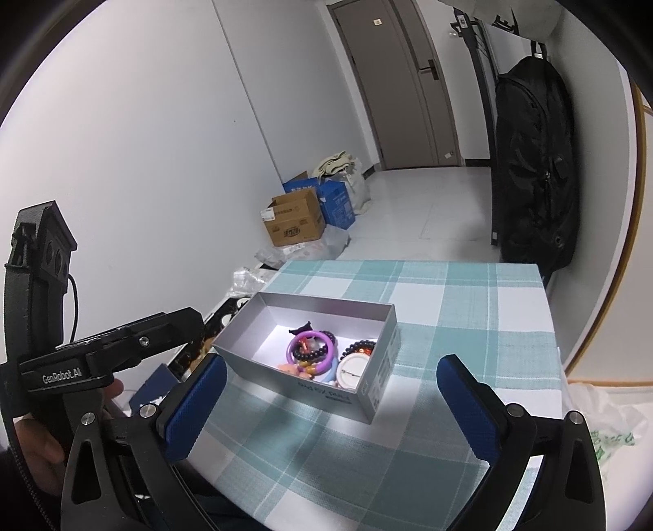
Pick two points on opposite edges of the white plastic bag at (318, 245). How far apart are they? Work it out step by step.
Physical size ≈ 45.1 cm
Endpoints: (267, 265), (348, 235)
Size in the image = sqrt((348 - 267)^2 + (265 - 235)^2) = 86 px
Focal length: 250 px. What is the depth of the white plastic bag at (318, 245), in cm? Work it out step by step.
Distance = focal length * physical size / size in the image = 250 * 45.1 / 86 = 131.1 cm
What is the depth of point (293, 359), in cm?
27.5
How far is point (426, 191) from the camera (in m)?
1.699
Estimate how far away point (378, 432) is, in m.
0.191
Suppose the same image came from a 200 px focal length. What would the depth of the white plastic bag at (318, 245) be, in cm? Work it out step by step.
Distance = focal length * physical size / size in the image = 200 * 45.1 / 86 = 104.9 cm
